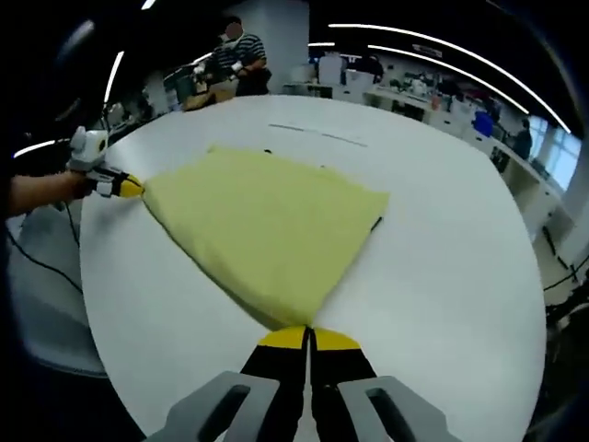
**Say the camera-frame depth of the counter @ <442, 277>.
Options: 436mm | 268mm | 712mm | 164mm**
164mm

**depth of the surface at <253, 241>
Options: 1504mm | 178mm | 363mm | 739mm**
178mm

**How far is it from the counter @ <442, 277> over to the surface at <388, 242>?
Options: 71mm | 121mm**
71mm

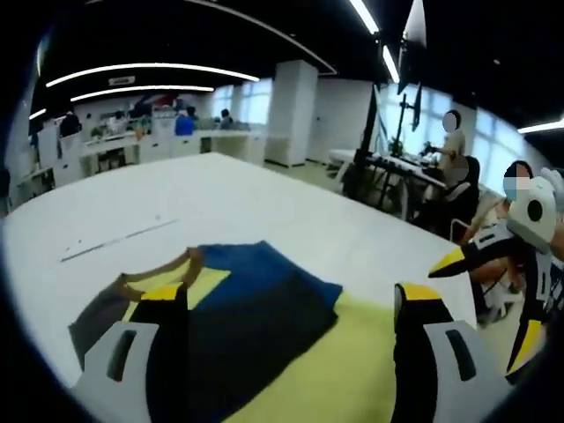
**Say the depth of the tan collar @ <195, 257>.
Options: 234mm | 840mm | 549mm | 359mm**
234mm

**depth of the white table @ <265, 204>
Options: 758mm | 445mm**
445mm

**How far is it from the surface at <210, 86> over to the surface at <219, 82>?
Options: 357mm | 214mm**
357mm

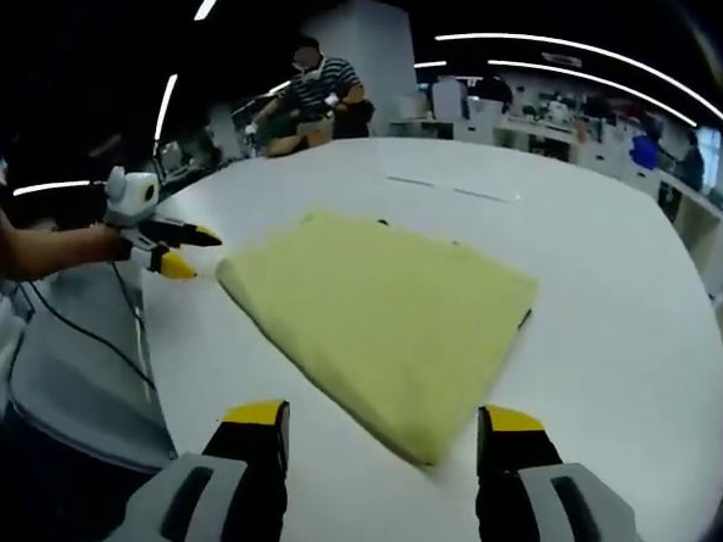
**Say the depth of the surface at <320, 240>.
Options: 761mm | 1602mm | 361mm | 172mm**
361mm

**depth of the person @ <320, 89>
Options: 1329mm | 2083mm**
1329mm

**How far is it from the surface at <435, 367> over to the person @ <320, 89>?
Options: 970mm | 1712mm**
1712mm

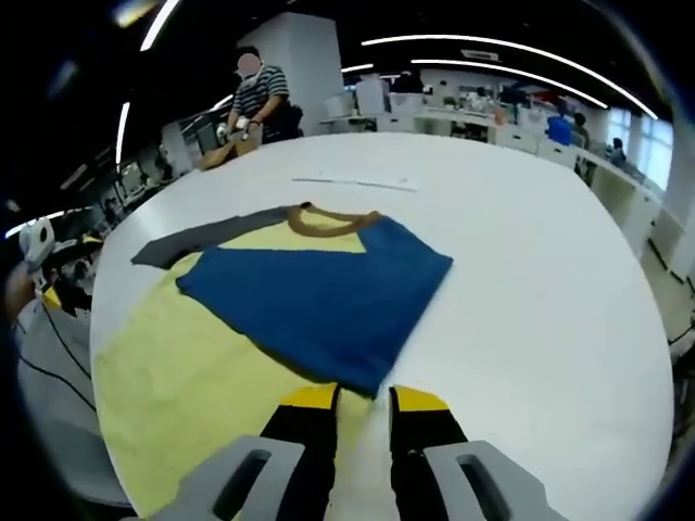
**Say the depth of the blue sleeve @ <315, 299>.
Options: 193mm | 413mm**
193mm

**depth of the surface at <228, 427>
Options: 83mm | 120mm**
120mm

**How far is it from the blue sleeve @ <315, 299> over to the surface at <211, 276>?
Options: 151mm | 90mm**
151mm

